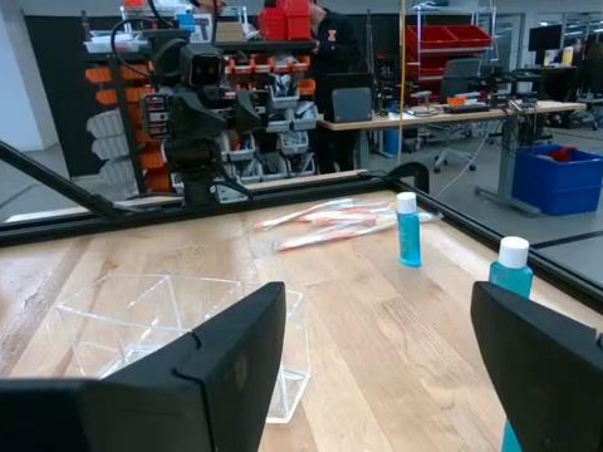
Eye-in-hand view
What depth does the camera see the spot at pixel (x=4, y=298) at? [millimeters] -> 505 mm.
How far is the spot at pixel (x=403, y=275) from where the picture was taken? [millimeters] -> 470 mm.
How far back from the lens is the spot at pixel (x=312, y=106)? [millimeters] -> 2224 mm.
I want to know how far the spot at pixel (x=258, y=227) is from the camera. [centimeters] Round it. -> 65 cm.
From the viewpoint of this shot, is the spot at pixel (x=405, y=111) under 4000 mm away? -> Yep.
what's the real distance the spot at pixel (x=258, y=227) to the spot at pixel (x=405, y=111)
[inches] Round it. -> 84 in.
